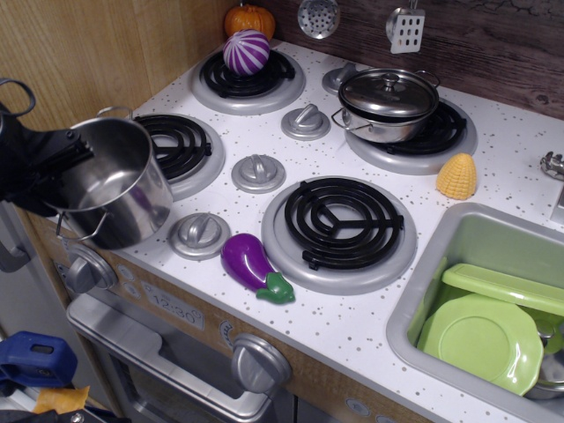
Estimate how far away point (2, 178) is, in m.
0.378
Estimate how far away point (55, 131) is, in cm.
39.2
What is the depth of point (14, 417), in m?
0.262
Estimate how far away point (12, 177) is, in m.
0.380
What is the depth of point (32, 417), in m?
0.215
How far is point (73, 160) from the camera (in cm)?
40.6
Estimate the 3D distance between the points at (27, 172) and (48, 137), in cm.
3.0
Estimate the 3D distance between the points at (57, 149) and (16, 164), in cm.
2.9
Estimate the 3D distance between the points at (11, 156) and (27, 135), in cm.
3.5
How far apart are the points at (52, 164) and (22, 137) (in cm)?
2.8
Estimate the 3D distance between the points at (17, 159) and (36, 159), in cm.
1.7
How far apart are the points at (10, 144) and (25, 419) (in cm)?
20.8
